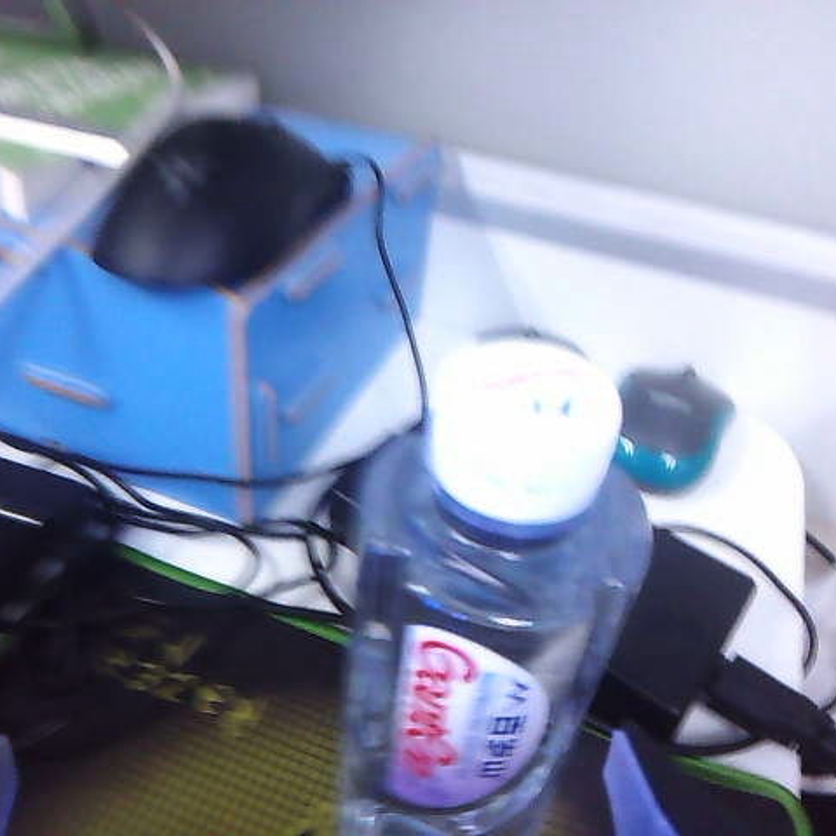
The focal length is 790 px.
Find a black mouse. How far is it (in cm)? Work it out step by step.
Position in the image: (223, 195)
Opposite edges: (132, 161), (293, 259)
Apparent size = √((293 - 132)² + (259 - 161)²) = 188 px
Real size ≈ 6.9 cm
Depth = focal length · real size / apparent size = 790 · 6.9 / 188 = 29.0 cm
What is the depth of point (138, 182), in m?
0.293
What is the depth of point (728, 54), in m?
0.378
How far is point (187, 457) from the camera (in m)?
0.333
